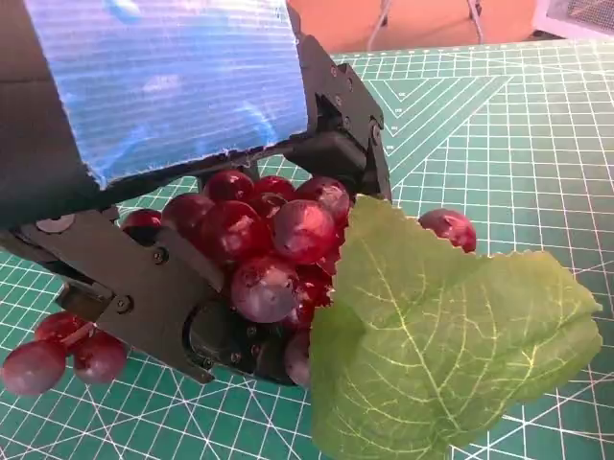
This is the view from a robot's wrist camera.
- nearest pick (the spot at (581, 222), the spot at (587, 114)): the spot at (581, 222)
- point-to-point distance the spot at (596, 284)–the spot at (480, 84): 0.133 m
- spatial distance the spot at (35, 414) to the spot at (587, 114): 0.272 m
- distance between the spot at (581, 222) and the spot at (602, 378): 0.061 m
- distance camera to the spot at (35, 414): 0.139 m
- range offset the spot at (480, 84) behind the spot at (602, 378): 0.105 m
- further back: the spot at (596, 284) or the spot at (433, 199): the spot at (433, 199)
